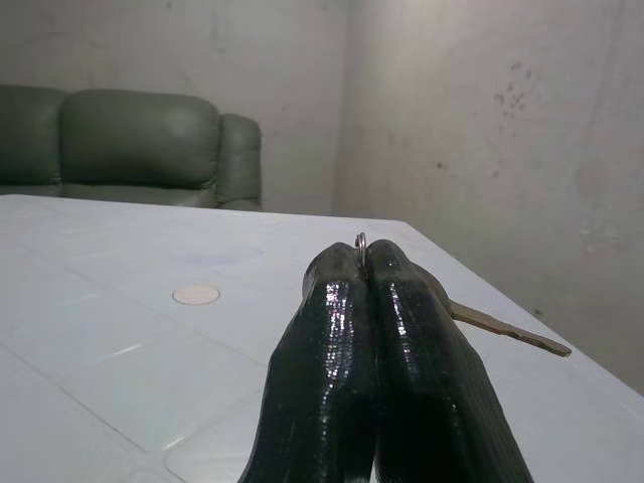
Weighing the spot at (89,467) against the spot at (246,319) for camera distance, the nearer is the spot at (89,467).
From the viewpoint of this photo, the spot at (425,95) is 1.010 metres away.
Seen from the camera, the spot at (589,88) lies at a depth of 0.577 metres.
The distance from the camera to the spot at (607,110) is 0.549 metres.
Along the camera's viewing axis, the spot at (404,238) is 0.749 metres out.
